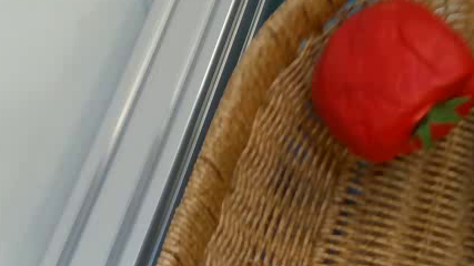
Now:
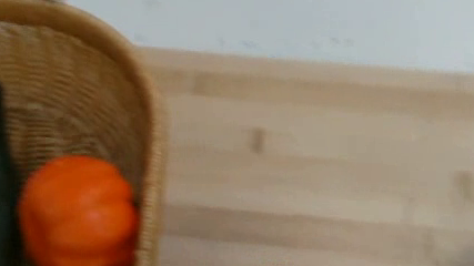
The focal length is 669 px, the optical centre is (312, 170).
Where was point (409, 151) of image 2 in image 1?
out of view
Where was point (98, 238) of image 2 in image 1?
out of view
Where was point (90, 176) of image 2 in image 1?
out of view
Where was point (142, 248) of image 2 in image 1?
out of view
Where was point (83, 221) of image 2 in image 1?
out of view
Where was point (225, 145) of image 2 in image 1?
out of view
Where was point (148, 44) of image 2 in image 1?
out of view
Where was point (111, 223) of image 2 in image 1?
out of view
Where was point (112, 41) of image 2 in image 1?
out of view
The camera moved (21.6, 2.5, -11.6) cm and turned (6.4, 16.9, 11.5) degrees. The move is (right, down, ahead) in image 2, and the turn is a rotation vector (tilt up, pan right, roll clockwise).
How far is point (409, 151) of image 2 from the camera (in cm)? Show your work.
In image 1: out of view, so can't triangulate
Depth by eye ≈ 49.0 cm
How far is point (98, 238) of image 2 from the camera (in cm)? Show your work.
In image 1: out of view, so can't triangulate
Depth by eye ≈ 36.9 cm
